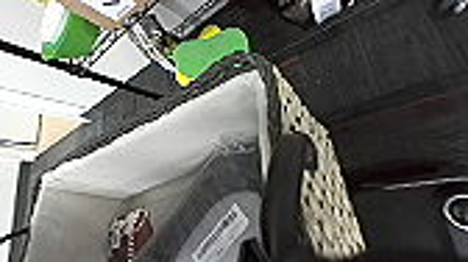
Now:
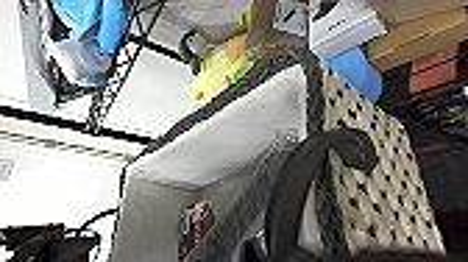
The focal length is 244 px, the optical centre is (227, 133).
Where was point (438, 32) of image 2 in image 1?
out of view
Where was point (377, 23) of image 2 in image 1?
out of view
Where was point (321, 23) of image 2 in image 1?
out of view
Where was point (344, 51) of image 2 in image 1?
out of view
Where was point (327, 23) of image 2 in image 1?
out of view
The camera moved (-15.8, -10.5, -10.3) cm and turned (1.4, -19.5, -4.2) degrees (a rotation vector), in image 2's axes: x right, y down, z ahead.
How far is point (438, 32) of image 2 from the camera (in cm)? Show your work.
Same point in image 1: out of view, so can't triangulate
Depth by eye ≈ 32.9 cm
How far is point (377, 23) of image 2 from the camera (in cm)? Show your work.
Same point in image 1: out of view, so can't triangulate
Depth by eye ≈ 36.3 cm
